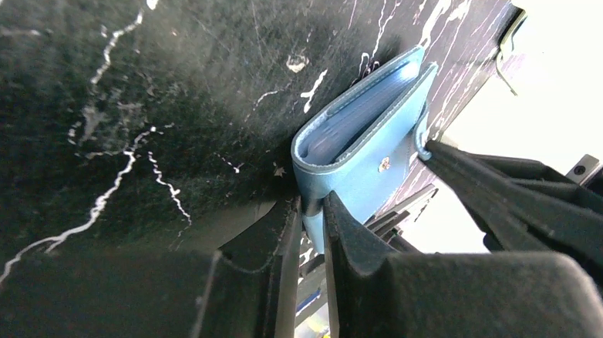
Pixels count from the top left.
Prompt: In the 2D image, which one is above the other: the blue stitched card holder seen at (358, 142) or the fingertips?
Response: The blue stitched card holder seen at (358, 142).

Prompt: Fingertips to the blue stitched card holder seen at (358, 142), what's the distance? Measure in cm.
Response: 3.5 cm.

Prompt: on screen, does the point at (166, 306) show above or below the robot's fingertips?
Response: Below.

